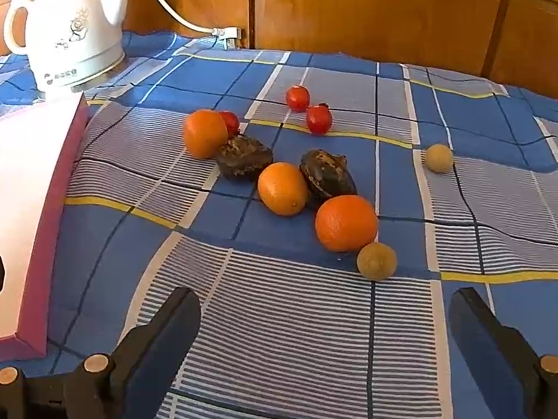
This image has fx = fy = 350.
<question>How far should the jaws open to grab the small yellow fruit near (x=377, y=262)? Report lengths in cm. Answer in JSON.</question>
<answer>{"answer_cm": 2.5}</answer>
<question>In this picture, how far from the camera is the white electric kettle near (x=73, y=33)? Report lengths in cm. Answer in JSON.</question>
<answer>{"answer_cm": 33.4}</answer>
<question>i need the depth for the dark fruit near (x=241, y=156)
Report lengths in cm. Answer in JSON.</question>
<answer>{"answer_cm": 26.7}</answer>
<question>How much distance lies between the blue checked cloth near (x=324, y=402) and the dark fruit near (x=241, y=156), point to point? Report lengths in cm. Answer in JSON.</question>
<answer>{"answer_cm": 18.6}</answer>
<question>I need to know which of the blue checked cloth near (x=324, y=402) and the small yellow fruit near (x=377, y=262) is farther from the camera. Answer in JSON.</question>
<answer>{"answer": "small yellow fruit"}</answer>
